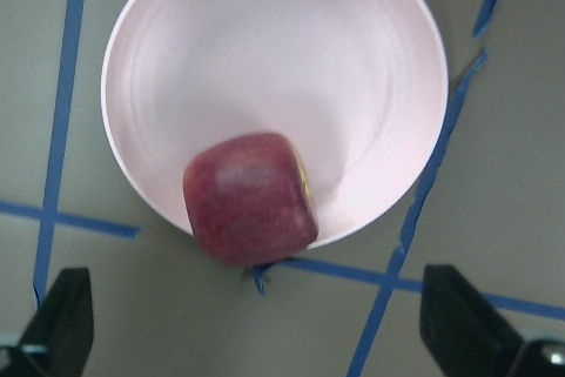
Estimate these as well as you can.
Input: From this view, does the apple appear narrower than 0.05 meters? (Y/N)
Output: N
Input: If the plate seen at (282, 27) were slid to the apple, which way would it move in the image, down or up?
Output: down
